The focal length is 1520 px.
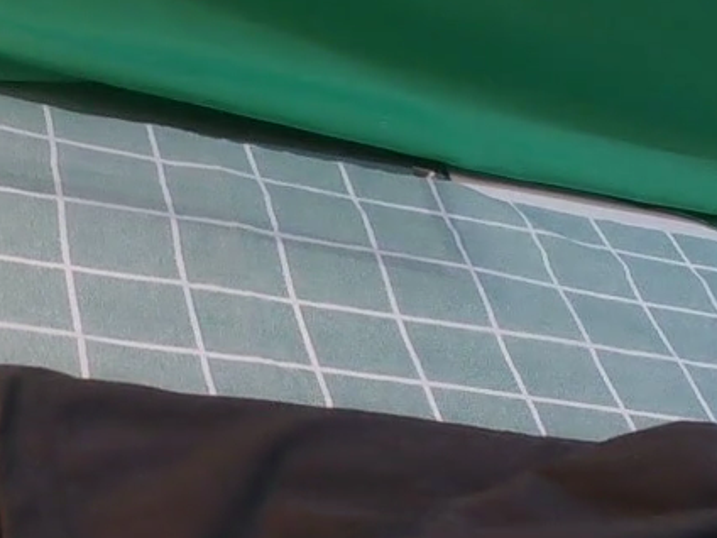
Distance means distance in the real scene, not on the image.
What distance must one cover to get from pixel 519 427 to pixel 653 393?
8.5 centimetres

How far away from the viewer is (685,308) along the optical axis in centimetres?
73.1

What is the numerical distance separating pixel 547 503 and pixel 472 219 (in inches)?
7.97

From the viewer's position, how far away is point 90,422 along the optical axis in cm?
49.6

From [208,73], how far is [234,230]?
0.09m

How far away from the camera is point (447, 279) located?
2.167 feet

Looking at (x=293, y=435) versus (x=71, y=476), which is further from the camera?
(x=293, y=435)

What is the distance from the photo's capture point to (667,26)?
2.452 ft

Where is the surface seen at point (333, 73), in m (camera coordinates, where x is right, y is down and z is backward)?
(-0.011, -0.091, -0.709)

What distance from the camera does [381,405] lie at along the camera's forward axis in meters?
0.58

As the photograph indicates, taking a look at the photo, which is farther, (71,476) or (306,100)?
(306,100)

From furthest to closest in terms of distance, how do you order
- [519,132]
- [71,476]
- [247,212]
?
[519,132] → [247,212] → [71,476]

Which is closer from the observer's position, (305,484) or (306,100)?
(305,484)

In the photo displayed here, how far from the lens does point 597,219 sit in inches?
30.00

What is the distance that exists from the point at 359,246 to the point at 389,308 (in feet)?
0.13

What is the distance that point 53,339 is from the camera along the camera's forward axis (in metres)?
0.53

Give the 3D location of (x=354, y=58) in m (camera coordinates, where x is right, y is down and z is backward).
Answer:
(-0.002, -0.100, -0.717)

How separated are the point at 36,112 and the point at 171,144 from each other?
0.06m

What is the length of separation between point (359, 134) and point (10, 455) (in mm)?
286

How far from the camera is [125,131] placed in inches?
25.52

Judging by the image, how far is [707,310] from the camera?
0.74 metres

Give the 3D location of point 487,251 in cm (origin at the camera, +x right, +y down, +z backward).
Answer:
(5.8, -0.8, -69.2)

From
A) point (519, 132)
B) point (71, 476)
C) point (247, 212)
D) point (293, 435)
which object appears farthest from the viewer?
point (519, 132)
